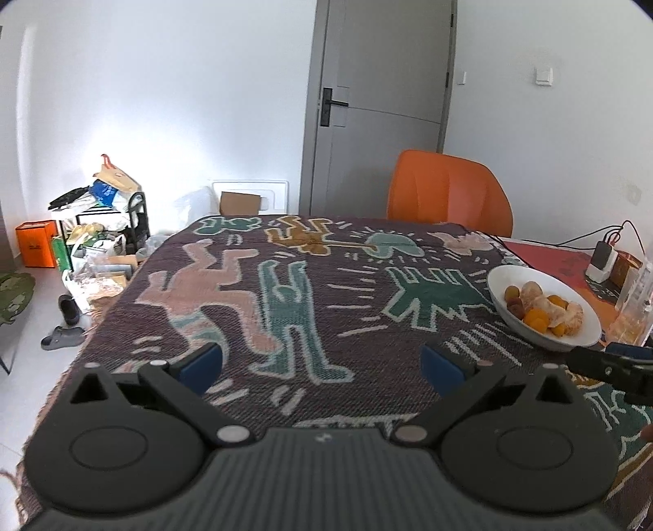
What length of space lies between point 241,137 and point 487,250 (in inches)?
59.60

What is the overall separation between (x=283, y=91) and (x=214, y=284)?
1532mm

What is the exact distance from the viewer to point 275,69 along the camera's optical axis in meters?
1.43

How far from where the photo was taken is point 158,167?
5.264 feet

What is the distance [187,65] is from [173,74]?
0.10 m

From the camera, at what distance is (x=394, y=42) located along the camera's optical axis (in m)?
1.40

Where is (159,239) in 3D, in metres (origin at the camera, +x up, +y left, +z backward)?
(0.205, 1.012, -1.673)

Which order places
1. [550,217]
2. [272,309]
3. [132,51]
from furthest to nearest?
[132,51], [550,217], [272,309]

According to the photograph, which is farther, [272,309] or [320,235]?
[320,235]

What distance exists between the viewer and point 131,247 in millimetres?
1553

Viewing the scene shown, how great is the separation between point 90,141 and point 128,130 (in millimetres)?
322

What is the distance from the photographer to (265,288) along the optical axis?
38.8 cm

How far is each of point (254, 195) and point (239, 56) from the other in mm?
857

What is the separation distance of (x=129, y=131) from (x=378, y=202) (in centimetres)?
167.8

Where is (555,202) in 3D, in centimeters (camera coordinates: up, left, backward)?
(27.7, -90.9, -91.1)

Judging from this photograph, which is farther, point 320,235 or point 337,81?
point 337,81

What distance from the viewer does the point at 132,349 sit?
0.870ft

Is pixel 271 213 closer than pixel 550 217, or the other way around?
pixel 550 217

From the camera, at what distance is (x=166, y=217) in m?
1.75

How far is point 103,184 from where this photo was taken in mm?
1414

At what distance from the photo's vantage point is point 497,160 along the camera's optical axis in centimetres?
124.9

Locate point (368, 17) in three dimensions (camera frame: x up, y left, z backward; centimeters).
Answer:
(150.8, -26.3, -130.8)

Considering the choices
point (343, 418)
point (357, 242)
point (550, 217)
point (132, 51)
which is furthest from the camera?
point (132, 51)
